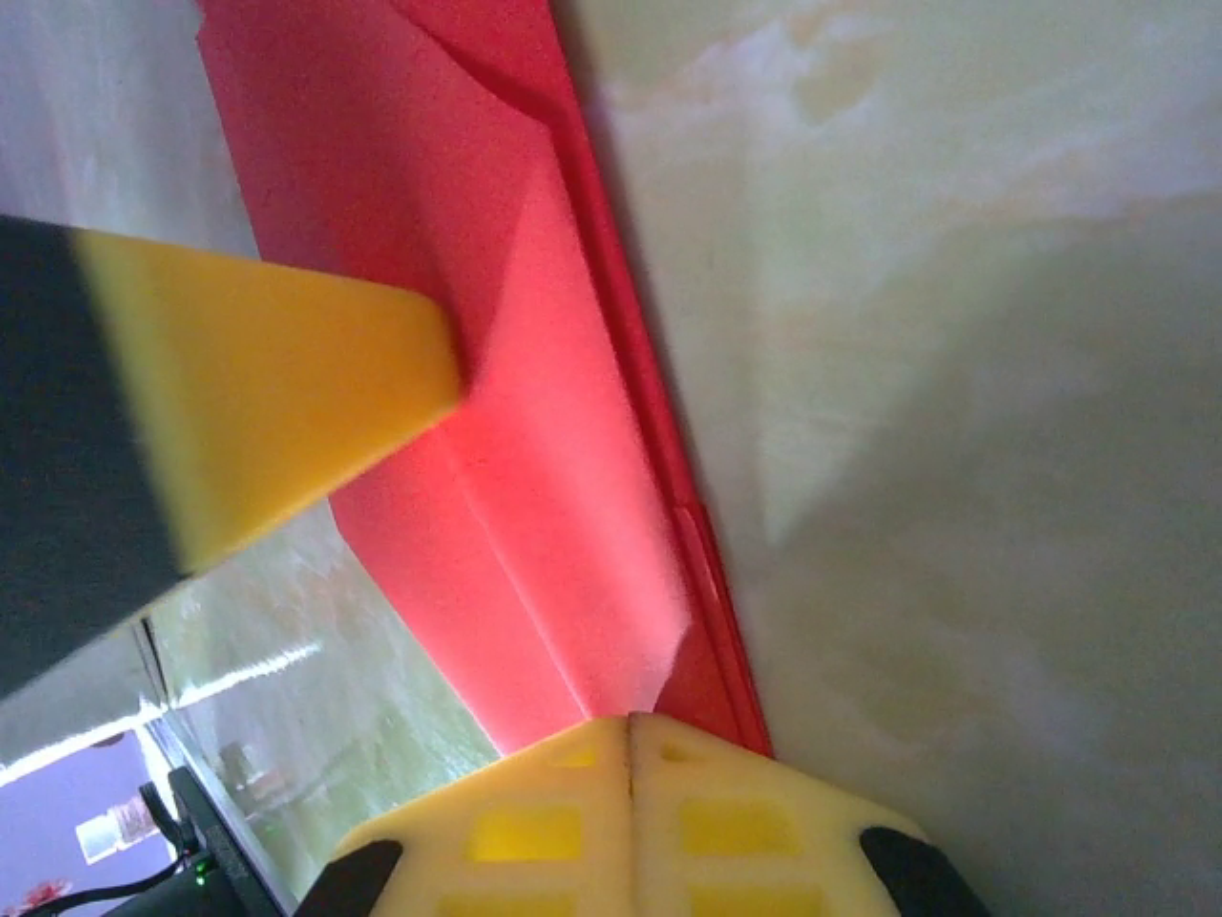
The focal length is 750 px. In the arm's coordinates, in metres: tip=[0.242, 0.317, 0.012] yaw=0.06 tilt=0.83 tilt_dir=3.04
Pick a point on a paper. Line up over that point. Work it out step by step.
Paper: at (535, 421)
Going straight down, the gripper lands at: (644, 741)
Gap right in the picture ≈ -0.015 m
Gap up in the picture ≈ 0.040 m
Picture right, in the arm's axes = (cos(yaw), sin(yaw)) = (cos(0.06), sin(0.06)) = (0.998, 0.060)
Picture up, in the arm's axes = (-sin(yaw), cos(yaw)) = (-0.060, 0.998)
Move = gap right × picture right + gap up × picture up = -0.015 × (0.998, 0.060) + 0.040 × (-0.060, 0.998) = (-0.017, 0.039) m
Goal = tip + move = (0.242, 0.317) + (-0.017, 0.039) = (0.225, 0.356) m
Length of the move = √((-0.017)² + 0.039²) = 0.043 m
Lined up before the move (within 0.02 m)? 0.043 ≥ 0.02, so no
